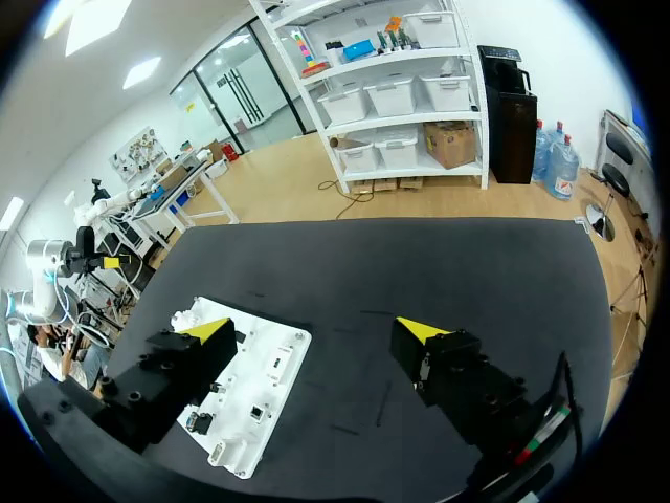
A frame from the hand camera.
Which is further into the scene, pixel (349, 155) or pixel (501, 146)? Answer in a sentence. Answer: Pixel (349, 155) lies farther out.
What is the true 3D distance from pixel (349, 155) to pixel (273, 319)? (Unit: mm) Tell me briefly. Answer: About 1446 mm apart.
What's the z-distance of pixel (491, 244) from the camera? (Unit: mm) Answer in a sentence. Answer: The depth is 260 mm.
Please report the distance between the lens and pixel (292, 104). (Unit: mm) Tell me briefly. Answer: 2697 mm from the camera.
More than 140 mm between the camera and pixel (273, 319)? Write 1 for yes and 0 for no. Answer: 1
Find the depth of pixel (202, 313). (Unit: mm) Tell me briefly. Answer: Looks like 394 mm.
